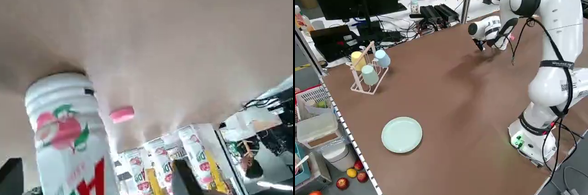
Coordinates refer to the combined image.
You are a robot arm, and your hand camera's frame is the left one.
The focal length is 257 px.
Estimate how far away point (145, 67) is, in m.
0.271
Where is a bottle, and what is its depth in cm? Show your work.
Location: (72, 163)
Opposite edges: (38, 168), (108, 149)
Size in pixels = sqrt((108 - 38)^2 + (168 - 149)^2) = 73 px
Real size: about 5.8 cm
Depth = focal length * real size / size in pixels = 257 * 5.8 / 73 = 20.4 cm
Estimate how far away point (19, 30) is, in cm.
15.4
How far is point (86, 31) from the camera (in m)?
0.178
